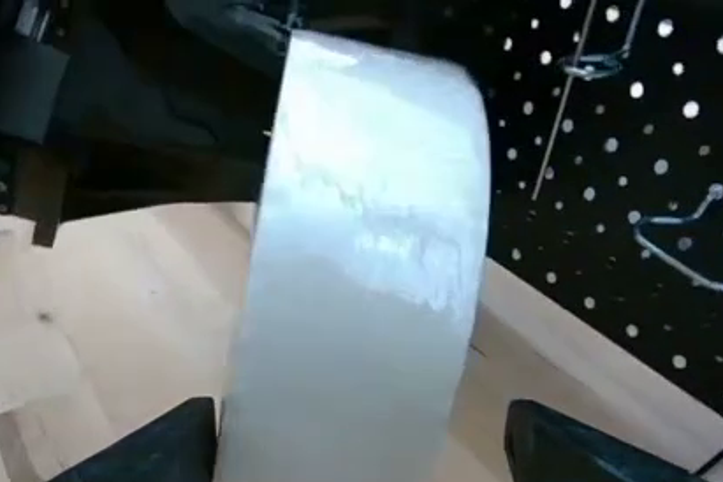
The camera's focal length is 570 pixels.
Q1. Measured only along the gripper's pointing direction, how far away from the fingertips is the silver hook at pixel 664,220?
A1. approximately 15.1 cm

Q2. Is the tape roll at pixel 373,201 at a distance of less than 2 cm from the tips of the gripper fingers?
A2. no

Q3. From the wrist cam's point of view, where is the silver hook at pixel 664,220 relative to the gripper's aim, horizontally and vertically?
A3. right: 14.5 cm, up: 0.9 cm

